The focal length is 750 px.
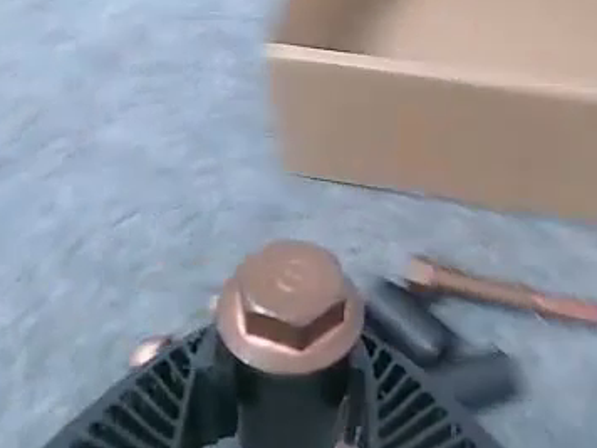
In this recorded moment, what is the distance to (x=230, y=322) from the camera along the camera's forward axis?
11.3 centimetres

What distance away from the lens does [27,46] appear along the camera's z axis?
416 mm

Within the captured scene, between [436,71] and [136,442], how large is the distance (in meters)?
0.200

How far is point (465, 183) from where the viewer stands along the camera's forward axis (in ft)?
0.991

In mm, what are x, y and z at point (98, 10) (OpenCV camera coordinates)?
(-113, -120, 432)

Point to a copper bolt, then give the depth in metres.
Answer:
(289, 296), 0.108 metres

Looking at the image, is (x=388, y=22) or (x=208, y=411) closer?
(x=208, y=411)

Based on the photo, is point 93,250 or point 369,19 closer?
point 93,250

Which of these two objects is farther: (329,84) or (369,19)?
(369,19)

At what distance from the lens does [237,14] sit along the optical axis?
41.6cm

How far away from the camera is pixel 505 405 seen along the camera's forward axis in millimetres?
256

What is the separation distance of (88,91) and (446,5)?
191mm

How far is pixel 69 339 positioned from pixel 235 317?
0.653 ft

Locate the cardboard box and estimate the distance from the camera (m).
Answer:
(519,153), 0.280 m

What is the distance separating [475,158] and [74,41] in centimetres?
23.9

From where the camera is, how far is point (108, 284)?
1.012 feet

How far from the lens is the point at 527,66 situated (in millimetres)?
361

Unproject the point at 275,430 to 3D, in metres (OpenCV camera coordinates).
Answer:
(-0.004, 0.033, 0.123)

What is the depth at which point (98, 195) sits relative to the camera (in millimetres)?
340

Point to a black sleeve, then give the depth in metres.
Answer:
[285, 410], 0.118 metres
